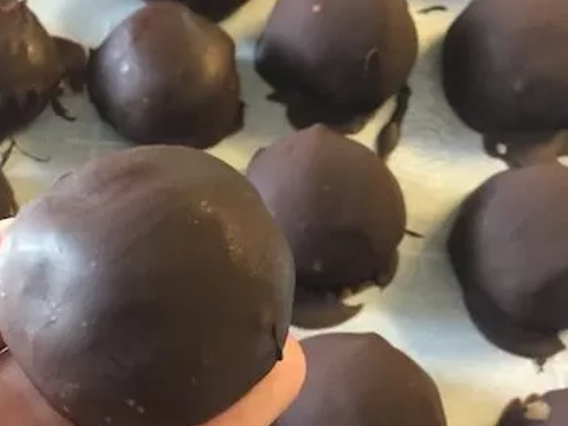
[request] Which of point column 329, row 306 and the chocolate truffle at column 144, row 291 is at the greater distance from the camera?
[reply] point column 329, row 306
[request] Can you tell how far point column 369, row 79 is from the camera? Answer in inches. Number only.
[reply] 12.6
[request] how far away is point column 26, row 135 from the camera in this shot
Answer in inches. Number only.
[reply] 12.7
